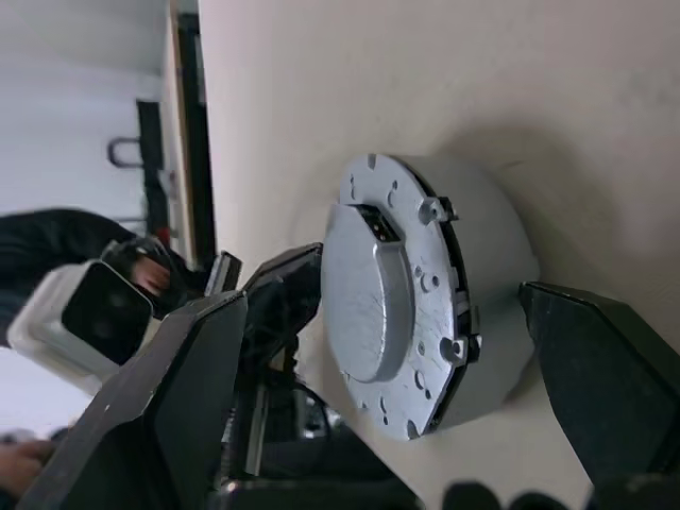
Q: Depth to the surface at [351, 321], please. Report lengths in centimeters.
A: Roughly 14.1 cm.
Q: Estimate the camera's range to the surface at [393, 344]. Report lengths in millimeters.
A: I'd say 120 mm.
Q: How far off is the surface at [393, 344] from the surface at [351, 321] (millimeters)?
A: I get 24 mm.
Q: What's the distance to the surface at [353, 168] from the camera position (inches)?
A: 5.9 in.
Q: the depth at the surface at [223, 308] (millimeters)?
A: I'd say 85 mm.
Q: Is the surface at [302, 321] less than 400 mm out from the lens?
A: yes
